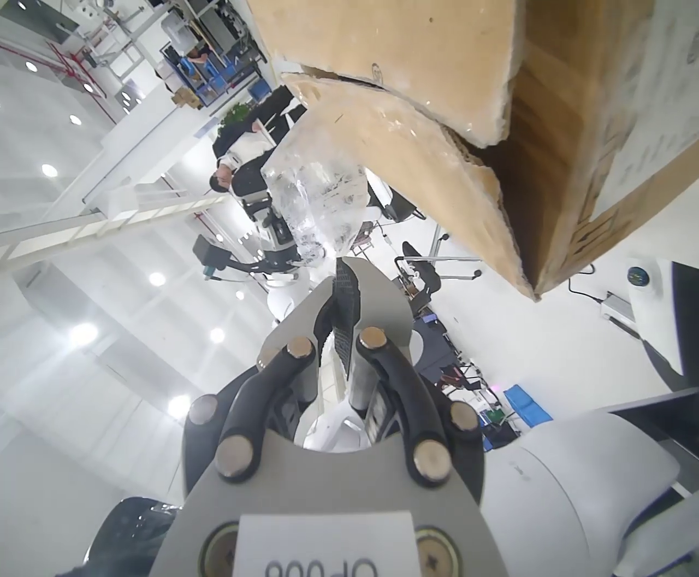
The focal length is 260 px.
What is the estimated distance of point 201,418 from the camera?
0.07m

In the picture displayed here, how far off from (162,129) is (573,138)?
22.590 ft

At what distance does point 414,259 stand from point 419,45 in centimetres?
196.6

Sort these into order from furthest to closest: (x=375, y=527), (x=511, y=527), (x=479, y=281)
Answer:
1. (x=479, y=281)
2. (x=511, y=527)
3. (x=375, y=527)

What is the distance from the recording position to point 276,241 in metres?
0.39

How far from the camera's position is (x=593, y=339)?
130.7 centimetres

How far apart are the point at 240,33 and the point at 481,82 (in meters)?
5.89

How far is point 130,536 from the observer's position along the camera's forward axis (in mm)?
337

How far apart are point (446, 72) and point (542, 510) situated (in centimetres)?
50.9

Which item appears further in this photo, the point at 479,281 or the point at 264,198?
the point at 479,281

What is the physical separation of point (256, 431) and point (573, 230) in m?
0.13

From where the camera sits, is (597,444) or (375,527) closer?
(375,527)

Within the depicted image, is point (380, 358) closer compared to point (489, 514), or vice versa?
point (380, 358)

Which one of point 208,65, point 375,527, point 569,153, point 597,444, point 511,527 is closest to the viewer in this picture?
point 375,527

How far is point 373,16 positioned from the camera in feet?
0.27

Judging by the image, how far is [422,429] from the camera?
63 millimetres

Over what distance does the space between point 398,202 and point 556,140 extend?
220.4cm

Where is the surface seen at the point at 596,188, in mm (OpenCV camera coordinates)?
(90, -32, 84)

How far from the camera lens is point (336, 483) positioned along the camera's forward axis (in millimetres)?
55

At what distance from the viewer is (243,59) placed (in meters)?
4.41

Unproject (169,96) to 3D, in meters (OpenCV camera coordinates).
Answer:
(-3.388, -3.619, 4.962)

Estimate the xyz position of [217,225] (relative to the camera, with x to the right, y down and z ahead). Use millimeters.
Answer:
(-3483, -1503, 7383)

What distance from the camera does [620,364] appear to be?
1.20 metres
